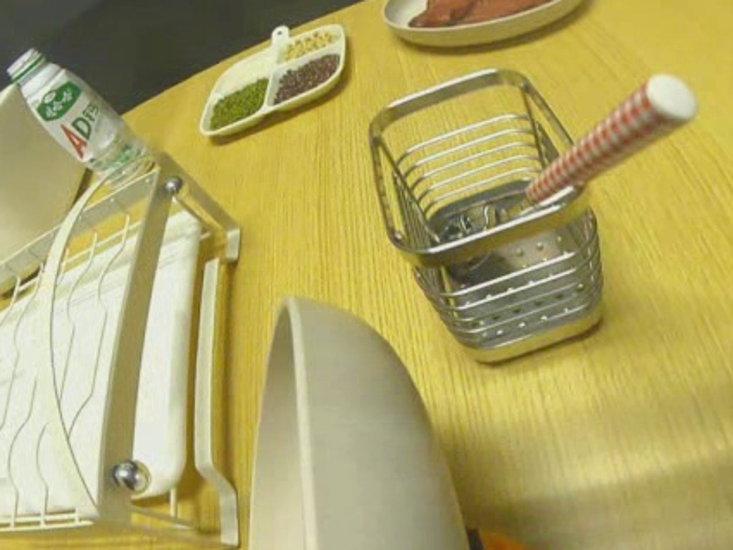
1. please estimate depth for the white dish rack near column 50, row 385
19.5 centimetres
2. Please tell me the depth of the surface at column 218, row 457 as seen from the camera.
29.2 centimetres
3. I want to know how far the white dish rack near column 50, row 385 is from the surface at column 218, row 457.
12.6 centimetres
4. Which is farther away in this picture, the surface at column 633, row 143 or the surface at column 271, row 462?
the surface at column 271, row 462
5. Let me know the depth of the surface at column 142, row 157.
54.3 centimetres
